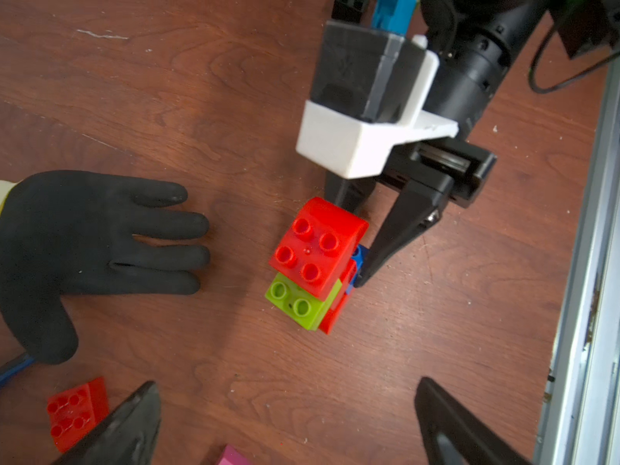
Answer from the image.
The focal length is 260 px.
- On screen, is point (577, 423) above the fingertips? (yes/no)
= no
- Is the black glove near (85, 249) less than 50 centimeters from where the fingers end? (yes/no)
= yes
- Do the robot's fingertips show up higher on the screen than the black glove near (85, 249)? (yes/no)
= no
